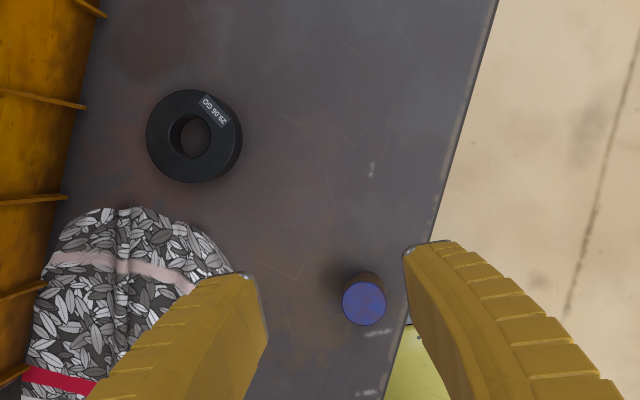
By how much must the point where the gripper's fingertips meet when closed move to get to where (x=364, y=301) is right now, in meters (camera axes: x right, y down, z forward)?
(0.024, 0.030, 0.136)

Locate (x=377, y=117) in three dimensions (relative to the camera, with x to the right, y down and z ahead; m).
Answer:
(0.040, -0.057, 0.327)

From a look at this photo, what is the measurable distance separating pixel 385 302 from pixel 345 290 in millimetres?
26

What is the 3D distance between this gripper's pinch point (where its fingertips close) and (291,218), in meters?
0.176

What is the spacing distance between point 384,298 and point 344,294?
0.083 ft

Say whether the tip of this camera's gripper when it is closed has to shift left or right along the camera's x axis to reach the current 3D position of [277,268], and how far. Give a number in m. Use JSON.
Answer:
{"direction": "left", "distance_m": 0.035}

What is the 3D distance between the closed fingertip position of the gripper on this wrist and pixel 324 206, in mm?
173

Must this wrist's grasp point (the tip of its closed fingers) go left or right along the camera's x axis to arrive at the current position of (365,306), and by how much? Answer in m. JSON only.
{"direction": "right", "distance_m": 0.024}

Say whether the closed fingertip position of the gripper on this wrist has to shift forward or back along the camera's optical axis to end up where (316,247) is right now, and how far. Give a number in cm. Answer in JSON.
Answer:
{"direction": "forward", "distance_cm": 17.3}

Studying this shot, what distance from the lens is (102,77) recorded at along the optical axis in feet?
1.141

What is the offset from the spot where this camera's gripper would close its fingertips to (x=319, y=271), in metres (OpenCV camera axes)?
(-0.005, 0.016, 0.173)

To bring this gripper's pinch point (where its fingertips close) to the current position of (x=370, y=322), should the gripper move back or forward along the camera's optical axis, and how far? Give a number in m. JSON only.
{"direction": "forward", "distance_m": 0.136}

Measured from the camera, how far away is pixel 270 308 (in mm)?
344

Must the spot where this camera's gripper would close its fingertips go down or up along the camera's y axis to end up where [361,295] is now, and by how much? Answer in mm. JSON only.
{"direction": "down", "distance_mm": 26}

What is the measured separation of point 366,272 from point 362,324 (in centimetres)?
3.9

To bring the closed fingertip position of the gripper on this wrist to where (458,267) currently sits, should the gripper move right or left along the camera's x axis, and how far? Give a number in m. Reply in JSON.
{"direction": "right", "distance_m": 0.035}

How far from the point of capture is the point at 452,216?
991 mm

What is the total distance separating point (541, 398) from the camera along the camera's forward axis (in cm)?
7.7

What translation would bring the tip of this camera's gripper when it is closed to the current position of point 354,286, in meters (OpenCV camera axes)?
(0.017, 0.020, 0.136)

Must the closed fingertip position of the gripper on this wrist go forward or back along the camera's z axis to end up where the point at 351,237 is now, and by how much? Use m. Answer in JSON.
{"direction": "forward", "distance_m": 0.169}
